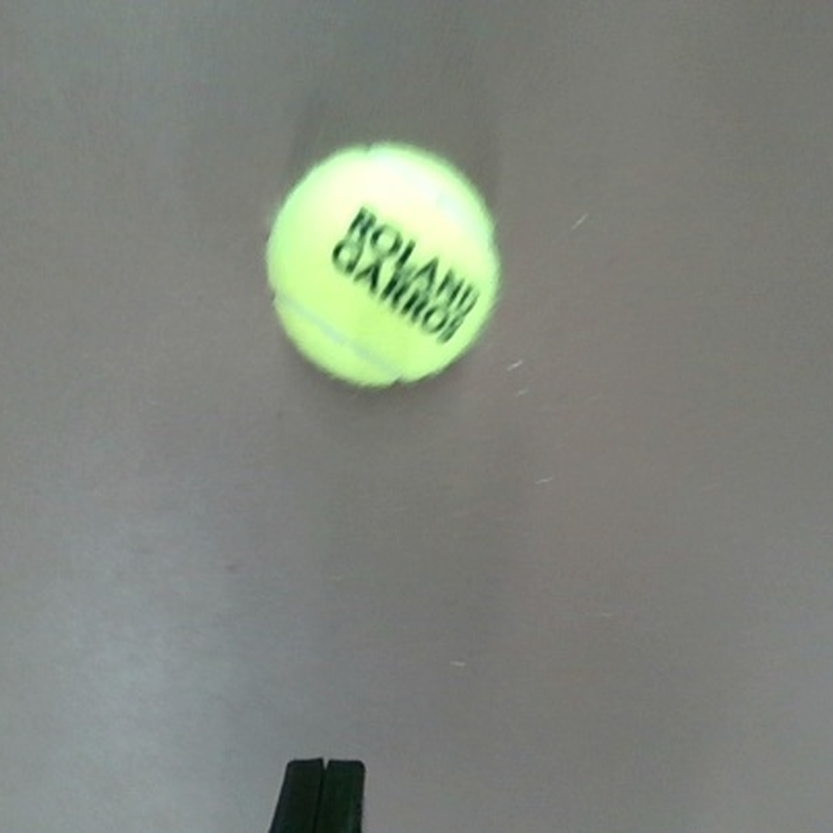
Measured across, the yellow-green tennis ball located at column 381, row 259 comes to 2.5 inches.
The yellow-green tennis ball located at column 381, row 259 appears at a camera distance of 8.3 inches.
